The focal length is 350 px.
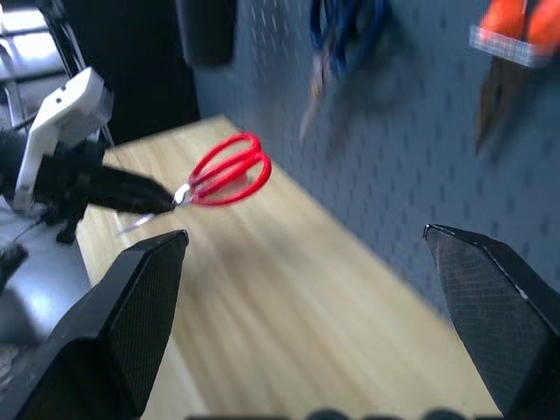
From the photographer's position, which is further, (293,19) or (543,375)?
(293,19)

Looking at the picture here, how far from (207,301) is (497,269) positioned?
1.105 ft

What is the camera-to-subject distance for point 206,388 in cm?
30.7

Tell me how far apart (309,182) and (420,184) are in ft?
0.625

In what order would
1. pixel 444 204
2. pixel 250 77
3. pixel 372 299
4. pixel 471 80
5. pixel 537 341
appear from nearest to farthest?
pixel 537 341
pixel 471 80
pixel 444 204
pixel 372 299
pixel 250 77

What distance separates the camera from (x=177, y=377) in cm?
31.5

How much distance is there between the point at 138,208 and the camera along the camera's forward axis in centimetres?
31.0

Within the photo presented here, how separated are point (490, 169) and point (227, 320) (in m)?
0.272

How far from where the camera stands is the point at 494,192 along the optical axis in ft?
0.781

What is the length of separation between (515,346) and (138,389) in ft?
0.248

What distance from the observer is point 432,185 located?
0.284m

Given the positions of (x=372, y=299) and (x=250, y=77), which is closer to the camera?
(x=372, y=299)

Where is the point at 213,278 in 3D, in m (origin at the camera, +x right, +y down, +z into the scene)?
(-0.072, 0.078, 0.395)

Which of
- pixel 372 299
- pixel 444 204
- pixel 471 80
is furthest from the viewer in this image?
pixel 372 299

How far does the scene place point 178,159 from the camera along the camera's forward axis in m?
0.550

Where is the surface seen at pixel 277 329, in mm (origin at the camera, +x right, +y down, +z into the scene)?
(1, 120, 349)

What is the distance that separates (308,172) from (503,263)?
1.281 feet

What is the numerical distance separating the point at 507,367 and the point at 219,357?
30.1 cm

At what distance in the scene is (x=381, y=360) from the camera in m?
0.323

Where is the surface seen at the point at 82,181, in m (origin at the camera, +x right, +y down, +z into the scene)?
(-0.150, -0.023, 0.264)

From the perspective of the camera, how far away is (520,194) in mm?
223

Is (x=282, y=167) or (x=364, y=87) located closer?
(x=364, y=87)

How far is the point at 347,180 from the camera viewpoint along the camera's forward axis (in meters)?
0.384
